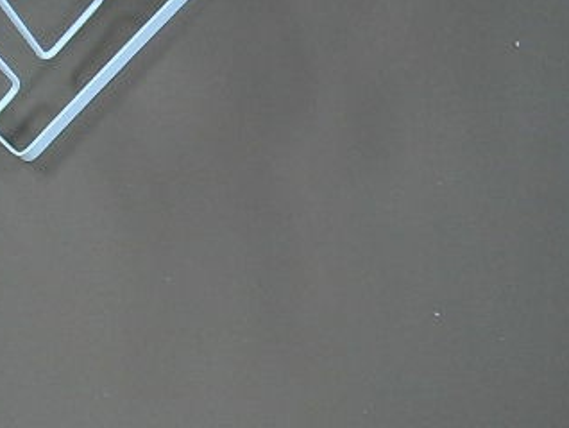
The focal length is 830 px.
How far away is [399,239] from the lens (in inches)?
15.37

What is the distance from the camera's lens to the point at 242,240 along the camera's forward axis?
0.39 m

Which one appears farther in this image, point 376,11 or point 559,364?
point 376,11

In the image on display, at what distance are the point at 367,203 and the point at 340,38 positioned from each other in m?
0.08

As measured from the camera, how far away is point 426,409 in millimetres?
378

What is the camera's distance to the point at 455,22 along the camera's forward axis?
40.6 centimetres

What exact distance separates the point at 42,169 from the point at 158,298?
0.278 ft

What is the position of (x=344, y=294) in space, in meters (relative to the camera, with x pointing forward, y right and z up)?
(0.386, 0.027, -0.037)

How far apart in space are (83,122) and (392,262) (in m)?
0.16

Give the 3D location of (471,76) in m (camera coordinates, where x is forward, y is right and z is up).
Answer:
(0.402, 0.086, 0.064)

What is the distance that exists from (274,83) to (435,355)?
0.483ft

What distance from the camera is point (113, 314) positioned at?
1.260ft

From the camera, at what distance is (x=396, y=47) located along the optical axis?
40.4cm

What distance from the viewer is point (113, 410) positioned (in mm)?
377

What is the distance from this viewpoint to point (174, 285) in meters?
0.39

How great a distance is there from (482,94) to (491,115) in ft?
0.04

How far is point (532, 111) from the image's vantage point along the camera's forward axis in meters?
0.40

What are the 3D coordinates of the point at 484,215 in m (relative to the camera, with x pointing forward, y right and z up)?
(0.392, 0.091, -0.001)

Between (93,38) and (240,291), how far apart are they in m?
0.14
